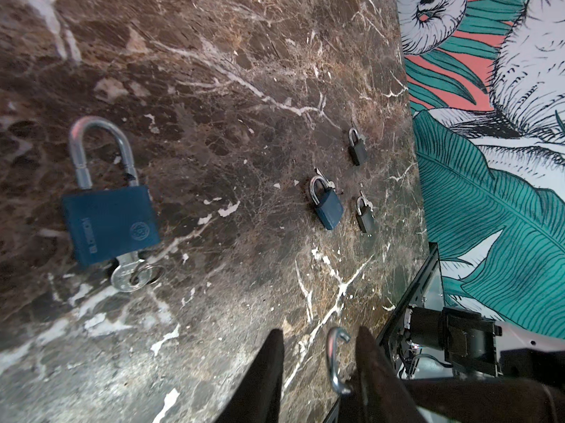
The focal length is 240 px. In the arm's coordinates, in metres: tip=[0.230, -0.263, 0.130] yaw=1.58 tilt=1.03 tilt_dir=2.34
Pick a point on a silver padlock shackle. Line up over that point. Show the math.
Silver padlock shackle: pixel (89, 122)
Spot straight below the gripper: (183, 300)
Gap right in the image ≈ -0.062 m
Gap up in the image ≈ 0.095 m
Image right, in the arm's axes = (cos(yaw), sin(yaw)) = (cos(1.58), sin(1.58)) = (-0.009, 1.000)
Image up, in the arm's axes = (-sin(yaw), cos(yaw)) = (-1.000, -0.009)
Move = gap right · image right + gap up · image up = -0.062 · (-0.009, 1.000) + 0.095 · (-1.000, -0.009) = (-0.094, -0.063) m
New position = tip + move = (0.230, -0.263) + (-0.094, -0.063) = (0.136, -0.326) m
Distance to move = √((-0.094)² + (-0.063)²) = 0.113 m
Lined up to begin with (within 0.02 m)? 0.113 ≥ 0.02, so no
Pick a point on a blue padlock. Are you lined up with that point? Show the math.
Blue padlock: pixel (110, 219)
Spot straight below the gripper: (183, 300)
Gap right in the image ≈ -0.048 m
Gap up in the image ≈ 0.048 m
Image right, in the arm's axes = (cos(yaw), sin(yaw)) = (cos(1.58), sin(1.58)) = (-0.009, 1.000)
Image up, in the arm's axes = (-sin(yaw), cos(yaw)) = (-1.000, -0.009)
Move = gap right · image right + gap up · image up = -0.048 · (-0.009, 1.000) + 0.048 · (-1.000, -0.009) = (-0.048, -0.048) m
New position = tip + move = (0.230, -0.263) + (-0.048, -0.048) = (0.182, -0.311) m
Distance to move = √((-0.048)² + (-0.048)²) = 0.068 m
Lined up (within 0.02 m)? 0.068 ≥ 0.02, so no
